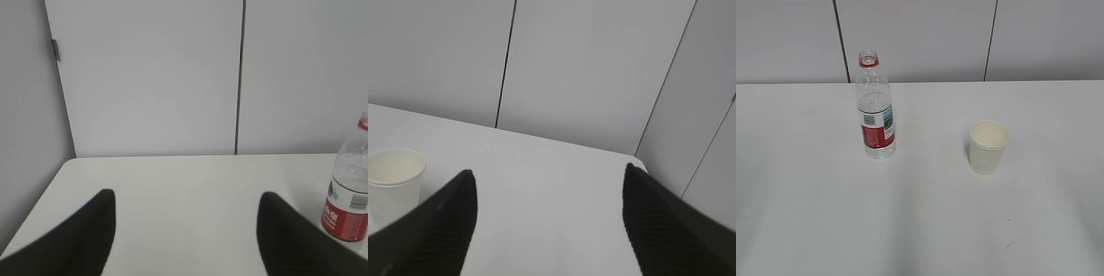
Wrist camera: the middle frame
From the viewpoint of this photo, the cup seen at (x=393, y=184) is 32.5 cm away.
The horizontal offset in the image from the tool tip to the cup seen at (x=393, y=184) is 17.7 cm to the left.
